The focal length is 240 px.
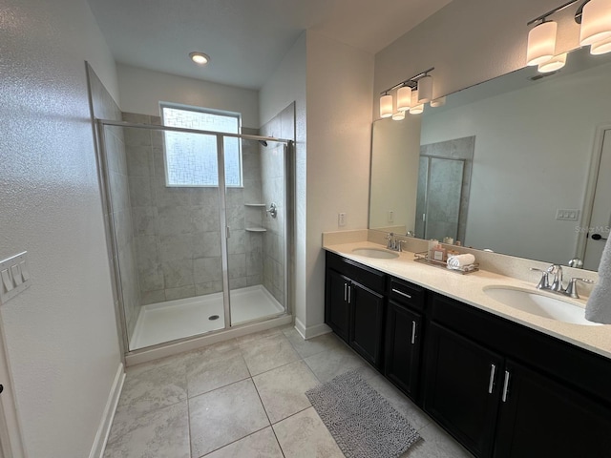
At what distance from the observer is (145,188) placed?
8.85ft

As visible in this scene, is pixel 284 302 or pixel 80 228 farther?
pixel 284 302

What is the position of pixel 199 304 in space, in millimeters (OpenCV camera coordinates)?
(-1316, 938, 2969)

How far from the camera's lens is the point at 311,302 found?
7.75ft

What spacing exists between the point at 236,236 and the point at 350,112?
1.86 metres

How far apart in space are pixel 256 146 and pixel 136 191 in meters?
1.41

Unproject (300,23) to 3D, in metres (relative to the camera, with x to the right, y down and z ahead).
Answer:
(-0.04, -1.61, 1.88)

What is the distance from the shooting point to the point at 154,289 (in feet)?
9.39

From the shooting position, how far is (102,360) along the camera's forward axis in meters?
1.47

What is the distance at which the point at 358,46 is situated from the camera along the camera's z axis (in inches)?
86.2

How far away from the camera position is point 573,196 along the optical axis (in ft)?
4.08

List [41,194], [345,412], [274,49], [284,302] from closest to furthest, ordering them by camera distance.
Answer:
[41,194] → [345,412] → [274,49] → [284,302]

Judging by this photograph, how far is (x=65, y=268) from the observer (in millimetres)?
1095

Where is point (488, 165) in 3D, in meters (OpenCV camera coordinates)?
(1.20, -0.42, 1.58)

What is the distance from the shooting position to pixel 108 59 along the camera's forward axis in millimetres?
2143

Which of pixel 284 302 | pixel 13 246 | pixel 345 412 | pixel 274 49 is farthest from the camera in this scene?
pixel 284 302

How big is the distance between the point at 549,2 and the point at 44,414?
2907mm

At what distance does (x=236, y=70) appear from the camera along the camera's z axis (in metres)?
2.58

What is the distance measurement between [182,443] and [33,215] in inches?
55.2

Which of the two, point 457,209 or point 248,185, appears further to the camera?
point 248,185

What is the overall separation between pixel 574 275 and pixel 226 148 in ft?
9.62

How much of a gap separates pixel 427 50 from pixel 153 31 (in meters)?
2.21

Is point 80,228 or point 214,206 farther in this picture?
point 214,206
